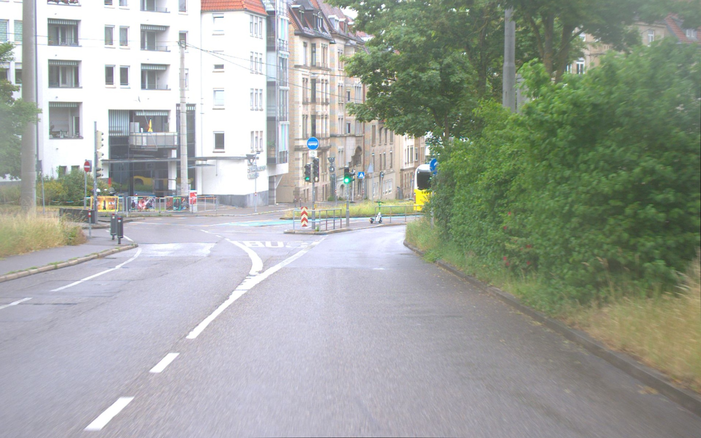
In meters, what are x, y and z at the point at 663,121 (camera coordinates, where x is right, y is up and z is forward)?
(3.58, 1.05, 14.23)

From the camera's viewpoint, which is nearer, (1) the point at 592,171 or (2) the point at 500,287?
(1) the point at 592,171

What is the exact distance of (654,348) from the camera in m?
11.4

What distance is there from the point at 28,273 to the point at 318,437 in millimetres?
18984

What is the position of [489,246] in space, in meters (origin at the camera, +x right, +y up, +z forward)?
(2.77, -0.62, 24.44)

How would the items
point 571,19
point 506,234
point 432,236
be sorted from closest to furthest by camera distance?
point 571,19, point 506,234, point 432,236

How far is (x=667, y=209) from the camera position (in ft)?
47.7

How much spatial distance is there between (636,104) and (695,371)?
508cm

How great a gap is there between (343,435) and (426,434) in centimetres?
56

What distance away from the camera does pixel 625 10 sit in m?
21.2

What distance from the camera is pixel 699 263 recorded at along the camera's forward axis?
14.9 meters

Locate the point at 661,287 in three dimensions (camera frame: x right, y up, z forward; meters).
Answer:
(3.51, -0.81, 14.03)

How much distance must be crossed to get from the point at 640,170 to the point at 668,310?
118 inches

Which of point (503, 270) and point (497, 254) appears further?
point (497, 254)

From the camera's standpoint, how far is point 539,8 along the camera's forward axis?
70.7 ft

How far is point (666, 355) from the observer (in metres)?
10.9

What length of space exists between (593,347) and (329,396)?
403 cm

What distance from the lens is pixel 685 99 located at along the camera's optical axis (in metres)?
14.3

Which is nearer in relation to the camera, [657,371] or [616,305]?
[657,371]

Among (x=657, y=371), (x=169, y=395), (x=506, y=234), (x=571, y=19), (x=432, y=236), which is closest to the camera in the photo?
(x=169, y=395)

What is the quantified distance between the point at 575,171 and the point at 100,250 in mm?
23542

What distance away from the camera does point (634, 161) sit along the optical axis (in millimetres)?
14374

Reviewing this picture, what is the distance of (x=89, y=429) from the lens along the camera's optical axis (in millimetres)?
8686
